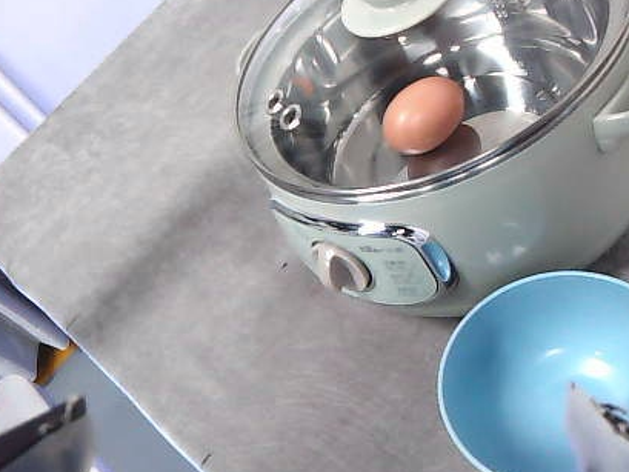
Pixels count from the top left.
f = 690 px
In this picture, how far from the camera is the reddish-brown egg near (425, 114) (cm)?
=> About 44.6 cm from the camera.
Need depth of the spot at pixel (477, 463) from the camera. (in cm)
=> That's 32.9 cm.
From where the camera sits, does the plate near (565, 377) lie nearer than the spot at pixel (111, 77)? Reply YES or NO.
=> YES
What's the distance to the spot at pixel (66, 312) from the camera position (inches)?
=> Estimated at 24.7 in.
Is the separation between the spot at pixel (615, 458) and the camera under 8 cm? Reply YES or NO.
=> NO
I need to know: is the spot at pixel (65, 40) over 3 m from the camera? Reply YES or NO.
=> NO
